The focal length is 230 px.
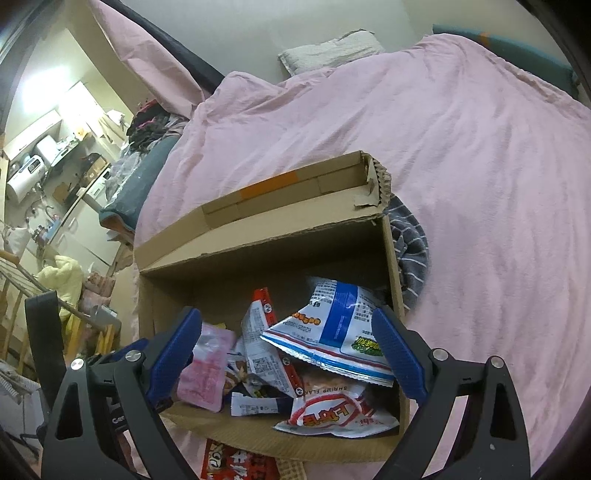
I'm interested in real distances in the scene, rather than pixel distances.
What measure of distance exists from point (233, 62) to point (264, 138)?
0.962 m

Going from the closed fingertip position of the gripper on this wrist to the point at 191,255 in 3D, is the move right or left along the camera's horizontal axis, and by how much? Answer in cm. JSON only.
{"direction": "left", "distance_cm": 9.8}

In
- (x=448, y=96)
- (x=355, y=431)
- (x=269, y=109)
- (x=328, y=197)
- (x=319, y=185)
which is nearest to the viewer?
(x=355, y=431)

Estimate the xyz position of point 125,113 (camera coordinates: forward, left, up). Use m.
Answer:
(2.086, 2.154, 1.767)

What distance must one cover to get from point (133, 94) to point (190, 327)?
1710 mm

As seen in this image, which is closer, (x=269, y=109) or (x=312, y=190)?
(x=312, y=190)

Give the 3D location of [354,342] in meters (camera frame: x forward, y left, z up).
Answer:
(0.151, -0.050, -0.071)

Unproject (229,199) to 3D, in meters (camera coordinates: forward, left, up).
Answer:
(0.370, 0.095, 0.077)

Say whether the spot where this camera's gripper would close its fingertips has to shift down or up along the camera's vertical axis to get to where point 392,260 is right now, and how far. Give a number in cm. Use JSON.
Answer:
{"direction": "up", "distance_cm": 2.7}

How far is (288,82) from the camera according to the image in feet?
2.612

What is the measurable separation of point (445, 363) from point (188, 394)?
278mm

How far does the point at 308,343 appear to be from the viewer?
0.519 feet

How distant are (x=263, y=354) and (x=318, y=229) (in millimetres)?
112

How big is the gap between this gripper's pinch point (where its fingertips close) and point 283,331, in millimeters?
45

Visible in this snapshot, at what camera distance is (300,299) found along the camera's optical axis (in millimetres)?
255

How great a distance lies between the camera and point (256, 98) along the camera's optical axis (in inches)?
29.54

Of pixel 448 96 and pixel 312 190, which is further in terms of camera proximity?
pixel 448 96

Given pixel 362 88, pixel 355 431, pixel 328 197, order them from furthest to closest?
pixel 362 88, pixel 328 197, pixel 355 431

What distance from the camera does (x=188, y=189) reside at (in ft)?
1.779

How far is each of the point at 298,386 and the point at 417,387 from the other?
135 millimetres

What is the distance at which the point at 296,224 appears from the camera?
0.190 m

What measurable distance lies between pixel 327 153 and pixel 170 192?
15.34 inches

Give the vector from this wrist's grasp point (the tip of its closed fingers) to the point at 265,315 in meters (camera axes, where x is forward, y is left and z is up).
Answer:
(0.053, 0.019, -0.021)

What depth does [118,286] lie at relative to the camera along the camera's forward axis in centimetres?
175.3

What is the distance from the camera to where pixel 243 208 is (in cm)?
36.7

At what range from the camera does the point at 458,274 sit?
0.682 ft

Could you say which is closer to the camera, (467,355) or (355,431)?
(355,431)
